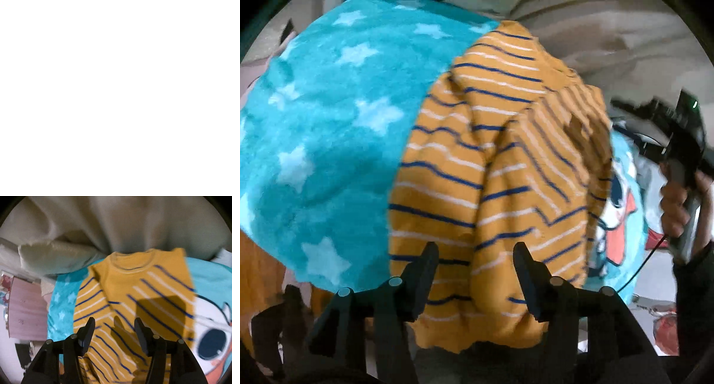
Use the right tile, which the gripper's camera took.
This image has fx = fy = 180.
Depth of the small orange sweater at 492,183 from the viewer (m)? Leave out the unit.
0.171
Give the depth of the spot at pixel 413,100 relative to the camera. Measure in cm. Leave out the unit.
16.3
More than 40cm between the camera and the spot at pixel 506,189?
no
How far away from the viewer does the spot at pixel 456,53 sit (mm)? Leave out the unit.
183
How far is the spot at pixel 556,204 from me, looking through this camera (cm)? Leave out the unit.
19.6
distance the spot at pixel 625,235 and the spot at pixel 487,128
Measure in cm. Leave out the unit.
41.7
